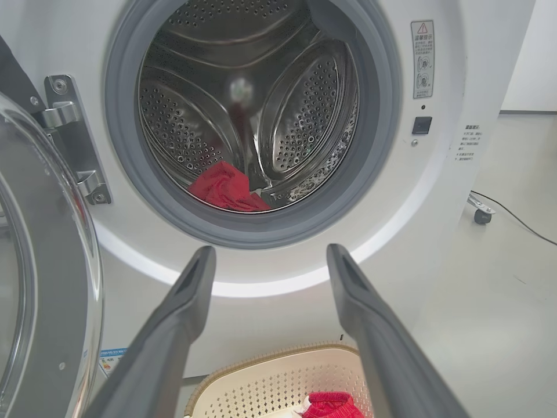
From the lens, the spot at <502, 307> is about 674 millimeters away.
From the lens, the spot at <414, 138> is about 339 millimeters away.
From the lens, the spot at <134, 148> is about 288 millimeters away.
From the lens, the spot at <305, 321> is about 445 millimeters away.
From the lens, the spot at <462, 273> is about 771 millimeters away.
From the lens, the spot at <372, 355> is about 65 millimeters away.
